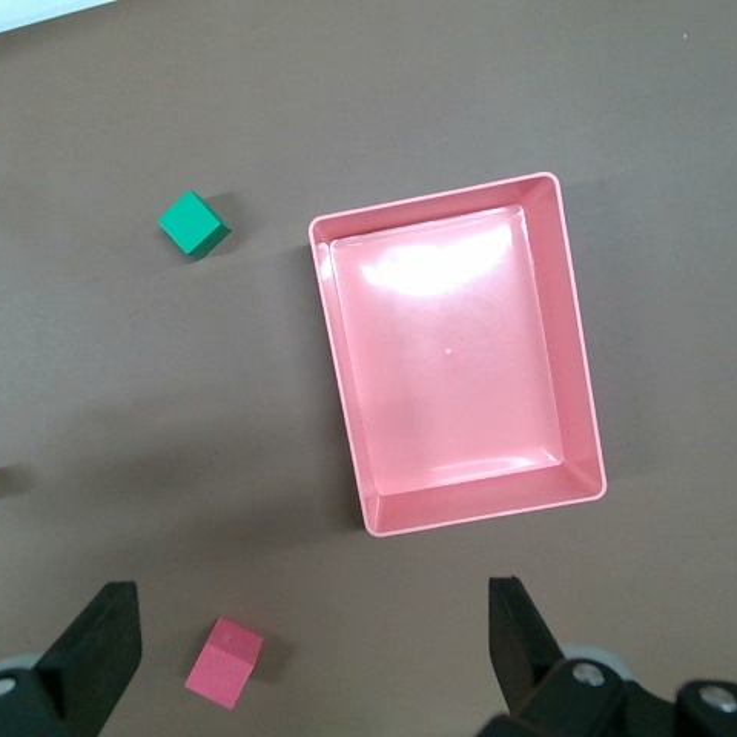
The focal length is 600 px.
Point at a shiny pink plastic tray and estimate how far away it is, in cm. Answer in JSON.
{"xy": [450, 306], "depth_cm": 66.4}
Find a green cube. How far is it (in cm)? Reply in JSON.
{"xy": [191, 223], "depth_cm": 61.9}
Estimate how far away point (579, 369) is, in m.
0.589
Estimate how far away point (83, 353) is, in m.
0.689
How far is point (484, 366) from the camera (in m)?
0.670
